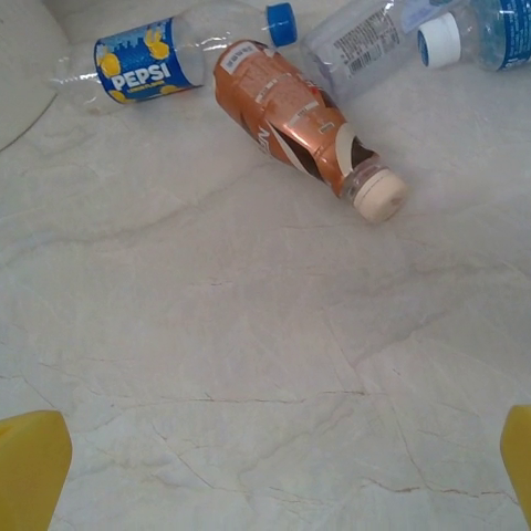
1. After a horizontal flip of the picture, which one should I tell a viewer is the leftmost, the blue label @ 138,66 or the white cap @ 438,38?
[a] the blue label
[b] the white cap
b
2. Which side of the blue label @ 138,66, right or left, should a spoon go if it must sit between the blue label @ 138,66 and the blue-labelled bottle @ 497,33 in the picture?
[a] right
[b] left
a
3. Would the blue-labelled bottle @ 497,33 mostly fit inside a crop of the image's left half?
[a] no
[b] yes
a
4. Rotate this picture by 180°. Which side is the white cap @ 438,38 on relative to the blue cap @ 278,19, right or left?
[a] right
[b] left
b
